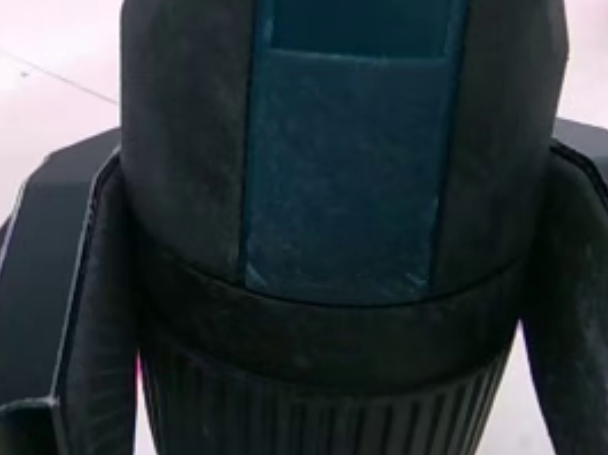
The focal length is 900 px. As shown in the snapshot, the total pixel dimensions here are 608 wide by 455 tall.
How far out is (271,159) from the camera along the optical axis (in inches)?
2.70

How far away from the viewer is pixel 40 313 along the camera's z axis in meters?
0.064

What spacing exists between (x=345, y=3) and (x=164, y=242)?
26 mm

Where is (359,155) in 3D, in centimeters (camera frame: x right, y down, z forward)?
(0.4, -0.6, 6.8)

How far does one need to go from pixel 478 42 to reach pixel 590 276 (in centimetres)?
2.1

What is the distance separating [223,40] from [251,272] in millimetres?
19

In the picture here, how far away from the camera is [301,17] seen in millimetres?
63

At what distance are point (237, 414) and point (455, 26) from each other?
3.9cm

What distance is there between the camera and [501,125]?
0.229 feet

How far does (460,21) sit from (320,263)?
21mm

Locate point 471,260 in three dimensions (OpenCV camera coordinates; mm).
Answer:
(13, 2, 75)

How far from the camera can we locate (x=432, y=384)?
8.0 centimetres

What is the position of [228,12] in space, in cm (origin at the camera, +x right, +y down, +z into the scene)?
(-0.6, -1.5, 6.4)

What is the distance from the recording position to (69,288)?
6.6cm

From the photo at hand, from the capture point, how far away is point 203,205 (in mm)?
72

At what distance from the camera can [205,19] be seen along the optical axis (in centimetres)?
6.4

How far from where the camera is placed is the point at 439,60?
0.214ft
